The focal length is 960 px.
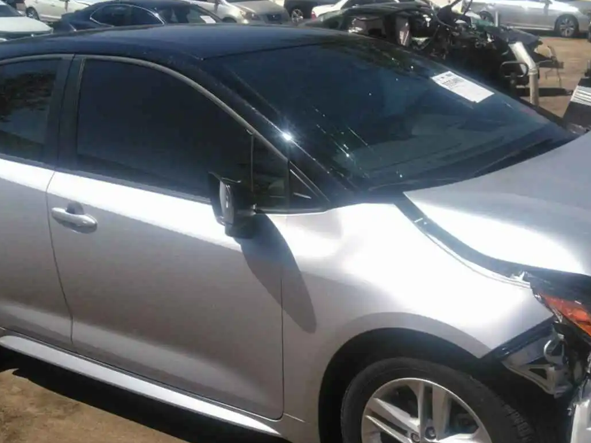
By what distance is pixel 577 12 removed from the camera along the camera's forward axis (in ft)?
78.3

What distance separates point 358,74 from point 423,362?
156 centimetres

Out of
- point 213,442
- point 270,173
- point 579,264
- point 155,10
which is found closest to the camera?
point 579,264

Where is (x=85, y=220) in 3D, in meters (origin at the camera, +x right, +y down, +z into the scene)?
(-0.86, 0.00, 4.08)

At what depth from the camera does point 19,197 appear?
14.4 ft

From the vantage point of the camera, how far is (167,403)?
3.97 metres

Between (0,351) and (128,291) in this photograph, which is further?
(0,351)

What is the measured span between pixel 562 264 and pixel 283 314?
1.02 meters

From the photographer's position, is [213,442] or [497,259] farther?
[213,442]

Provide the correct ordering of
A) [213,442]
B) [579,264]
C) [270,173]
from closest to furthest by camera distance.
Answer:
[579,264]
[270,173]
[213,442]

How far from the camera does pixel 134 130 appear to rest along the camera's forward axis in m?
4.08

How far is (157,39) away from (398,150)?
1248 millimetres

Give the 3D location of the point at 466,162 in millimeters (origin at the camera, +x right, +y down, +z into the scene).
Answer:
(677, -236, 3782)

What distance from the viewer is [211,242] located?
365 cm

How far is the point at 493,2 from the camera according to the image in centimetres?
2542

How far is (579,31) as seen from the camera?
23937 mm

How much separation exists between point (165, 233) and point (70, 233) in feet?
1.85

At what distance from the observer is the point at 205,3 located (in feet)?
78.4

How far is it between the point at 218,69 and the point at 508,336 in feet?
5.53

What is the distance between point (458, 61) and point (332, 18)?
3935 millimetres

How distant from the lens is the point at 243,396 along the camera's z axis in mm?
3683

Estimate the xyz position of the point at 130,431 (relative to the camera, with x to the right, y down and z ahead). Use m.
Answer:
(-0.75, 0.96, 4.43)

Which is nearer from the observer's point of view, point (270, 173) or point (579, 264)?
point (579, 264)
